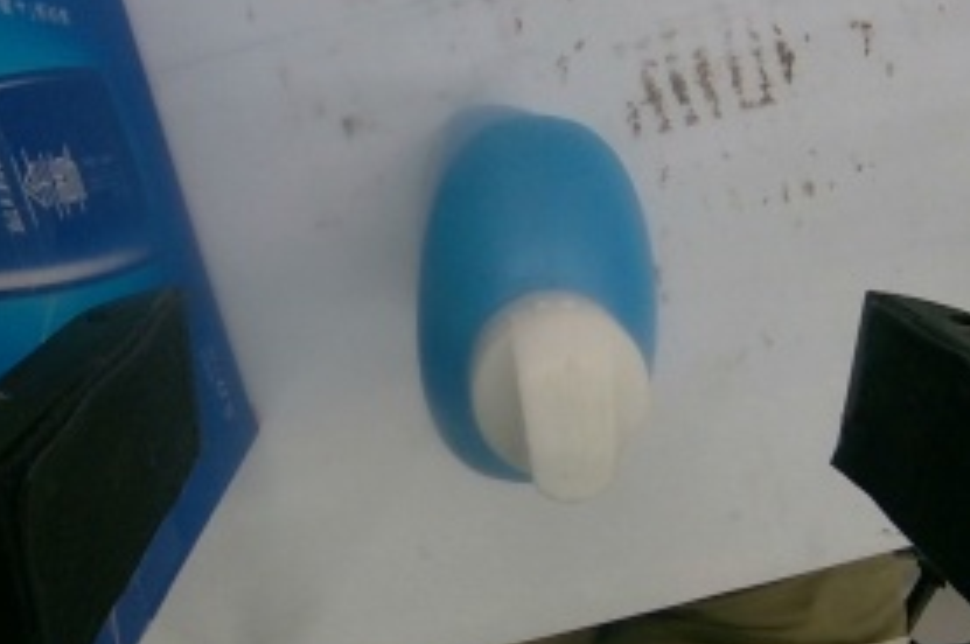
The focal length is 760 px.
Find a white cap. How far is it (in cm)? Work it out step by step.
Position in the image: (558, 358)
Edge pixels: (503, 458), (615, 323)
Span in pixels = sqrt((615 - 503)^2 + (458 - 323)^2) = 175 px
Real span ≈ 3.2 cm
Distance = focal length * real span / span in pixels = 760 * 3.2 / 175 = 13.9 cm
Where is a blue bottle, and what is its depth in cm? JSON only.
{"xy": [537, 253], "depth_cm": 15.7}
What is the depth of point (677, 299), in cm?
33.3
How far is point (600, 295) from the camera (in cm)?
15.5
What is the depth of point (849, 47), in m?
0.31
